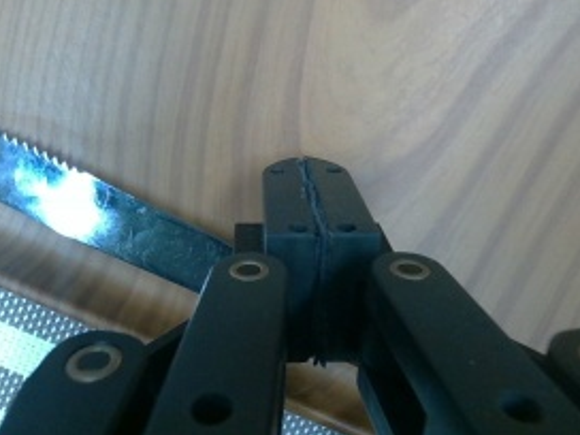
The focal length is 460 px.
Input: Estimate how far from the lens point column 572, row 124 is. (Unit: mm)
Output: 111 mm
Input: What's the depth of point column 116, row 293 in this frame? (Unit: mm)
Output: 108 mm
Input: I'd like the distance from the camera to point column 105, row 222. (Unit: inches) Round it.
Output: 4 in
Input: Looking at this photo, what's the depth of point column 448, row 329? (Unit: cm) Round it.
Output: 6 cm
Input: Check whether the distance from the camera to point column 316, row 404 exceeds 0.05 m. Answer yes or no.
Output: yes
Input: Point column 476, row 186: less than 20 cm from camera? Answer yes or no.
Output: yes
